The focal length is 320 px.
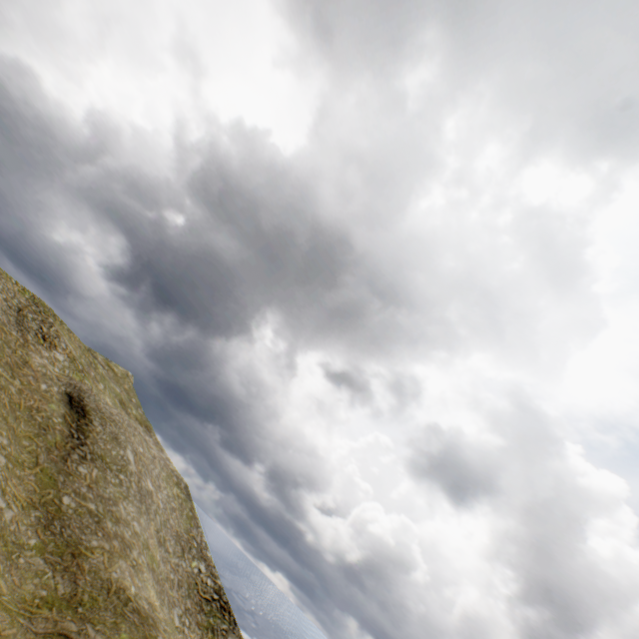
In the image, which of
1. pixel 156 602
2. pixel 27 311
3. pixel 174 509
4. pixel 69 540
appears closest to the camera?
pixel 69 540

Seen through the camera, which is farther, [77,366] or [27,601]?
[77,366]

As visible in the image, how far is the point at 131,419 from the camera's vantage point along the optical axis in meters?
49.2

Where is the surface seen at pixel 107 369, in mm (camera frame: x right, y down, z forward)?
(-38453, 9138, 57906)

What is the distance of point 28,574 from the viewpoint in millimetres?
15859

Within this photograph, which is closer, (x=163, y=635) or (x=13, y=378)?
(x=163, y=635)

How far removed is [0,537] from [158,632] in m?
10.4

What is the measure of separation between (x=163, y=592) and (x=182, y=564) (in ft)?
26.4

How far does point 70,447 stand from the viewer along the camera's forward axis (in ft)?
83.8

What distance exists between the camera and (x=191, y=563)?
121 feet

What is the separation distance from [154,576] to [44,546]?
1233cm

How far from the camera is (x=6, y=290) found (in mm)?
34594

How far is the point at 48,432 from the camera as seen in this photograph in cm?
2483

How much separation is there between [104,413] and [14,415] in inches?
436

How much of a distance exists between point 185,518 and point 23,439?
26384 mm

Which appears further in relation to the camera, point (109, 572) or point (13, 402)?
point (13, 402)

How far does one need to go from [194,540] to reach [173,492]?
644 cm

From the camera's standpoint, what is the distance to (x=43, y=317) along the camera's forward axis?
38344 mm

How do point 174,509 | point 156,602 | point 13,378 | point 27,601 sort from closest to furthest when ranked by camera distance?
point 27,601, point 156,602, point 13,378, point 174,509

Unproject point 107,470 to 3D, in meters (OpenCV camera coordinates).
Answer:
(-18.30, 13.05, 27.56)

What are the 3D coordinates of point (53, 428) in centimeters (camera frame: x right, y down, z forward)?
(-2135, 877, 2564)

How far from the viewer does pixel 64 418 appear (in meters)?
27.9

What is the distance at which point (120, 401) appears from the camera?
5053 cm
